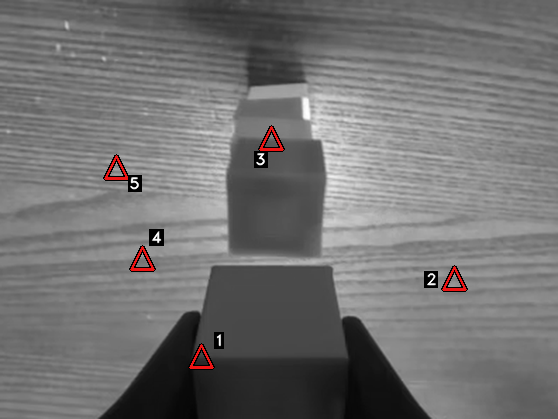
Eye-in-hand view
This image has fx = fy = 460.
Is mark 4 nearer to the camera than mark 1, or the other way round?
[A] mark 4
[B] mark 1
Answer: [B] mark 1
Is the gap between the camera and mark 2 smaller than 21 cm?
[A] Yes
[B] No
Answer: [B] No
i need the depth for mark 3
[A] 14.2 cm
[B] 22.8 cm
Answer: [A] 14.2 cm
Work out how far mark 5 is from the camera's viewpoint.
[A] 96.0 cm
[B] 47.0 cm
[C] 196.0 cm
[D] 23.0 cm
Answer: [D] 23.0 cm
